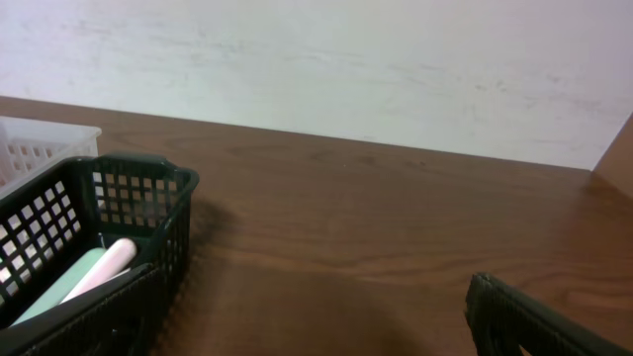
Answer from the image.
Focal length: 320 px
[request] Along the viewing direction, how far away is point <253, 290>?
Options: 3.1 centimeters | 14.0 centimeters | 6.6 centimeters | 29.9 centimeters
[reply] 29.9 centimeters
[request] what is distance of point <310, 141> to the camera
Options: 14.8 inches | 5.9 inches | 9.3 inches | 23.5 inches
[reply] 23.5 inches
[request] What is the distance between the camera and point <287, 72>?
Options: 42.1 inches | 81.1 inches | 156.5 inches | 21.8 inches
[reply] 21.8 inches
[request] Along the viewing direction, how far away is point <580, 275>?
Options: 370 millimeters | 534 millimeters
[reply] 370 millimeters
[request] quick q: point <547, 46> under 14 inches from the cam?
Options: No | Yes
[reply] No
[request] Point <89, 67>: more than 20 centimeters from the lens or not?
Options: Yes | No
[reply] Yes
